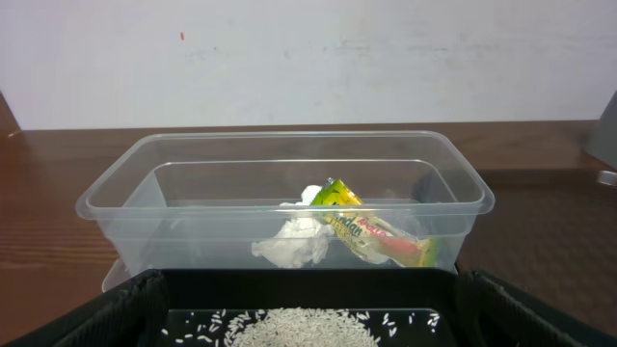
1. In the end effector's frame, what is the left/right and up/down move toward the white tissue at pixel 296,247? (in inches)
Left by 0.4 in; down by 3.5 in.
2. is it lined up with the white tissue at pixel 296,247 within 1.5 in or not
No
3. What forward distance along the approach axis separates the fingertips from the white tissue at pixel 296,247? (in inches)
Approx. 5.0 in.
